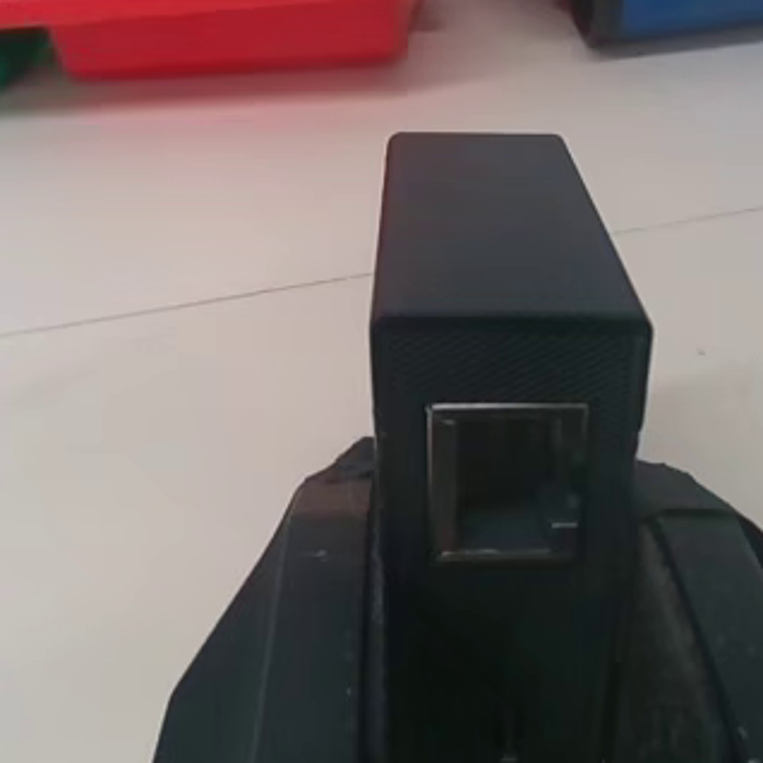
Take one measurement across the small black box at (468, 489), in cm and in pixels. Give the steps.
Actual size ≈ 1.9 cm
Edge pixels: (377, 489), (629, 489)
Size in pixels = 629 − 377 = 252 px
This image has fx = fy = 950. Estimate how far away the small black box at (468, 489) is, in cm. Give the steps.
Distance = focal length × actual size ÷ size in pixels = 950 × 1.9 ÷ 252 = 7.2 cm
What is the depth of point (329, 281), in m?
0.192
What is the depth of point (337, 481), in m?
0.087
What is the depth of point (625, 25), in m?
0.252
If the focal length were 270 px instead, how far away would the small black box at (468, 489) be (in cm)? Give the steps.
Distance = focal length × actual size ÷ size in pixels = 270 × 1.9 ÷ 252 = 2.0 cm
